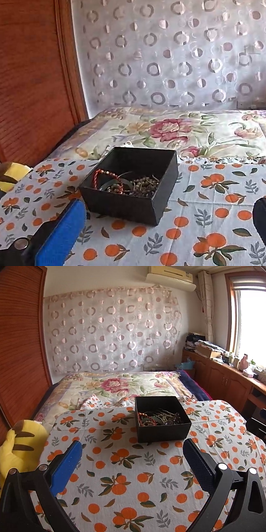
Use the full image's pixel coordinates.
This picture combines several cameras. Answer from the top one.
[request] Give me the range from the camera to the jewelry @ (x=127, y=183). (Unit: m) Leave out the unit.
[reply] 0.355
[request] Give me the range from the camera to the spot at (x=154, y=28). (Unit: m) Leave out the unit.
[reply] 1.932
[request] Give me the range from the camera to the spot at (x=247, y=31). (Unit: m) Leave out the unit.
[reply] 1.620
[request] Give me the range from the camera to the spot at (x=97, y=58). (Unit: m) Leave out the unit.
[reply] 2.262
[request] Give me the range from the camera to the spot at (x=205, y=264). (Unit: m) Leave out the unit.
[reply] 0.202
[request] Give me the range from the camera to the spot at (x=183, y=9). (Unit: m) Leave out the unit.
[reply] 1.756
